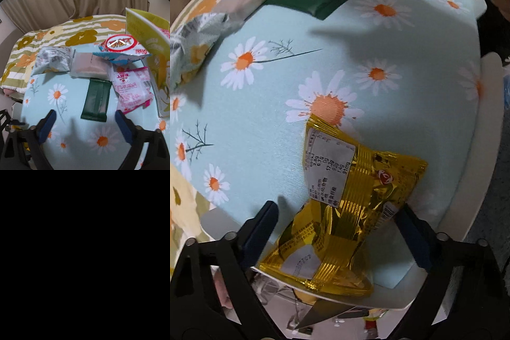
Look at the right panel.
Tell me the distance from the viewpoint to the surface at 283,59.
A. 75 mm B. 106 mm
B
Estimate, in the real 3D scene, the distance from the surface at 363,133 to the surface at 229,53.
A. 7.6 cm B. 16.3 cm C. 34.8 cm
B
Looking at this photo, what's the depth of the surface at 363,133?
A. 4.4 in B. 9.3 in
A
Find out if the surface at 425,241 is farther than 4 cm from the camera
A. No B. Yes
B
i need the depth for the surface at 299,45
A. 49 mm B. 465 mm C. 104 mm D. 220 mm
C
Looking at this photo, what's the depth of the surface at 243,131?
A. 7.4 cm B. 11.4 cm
B
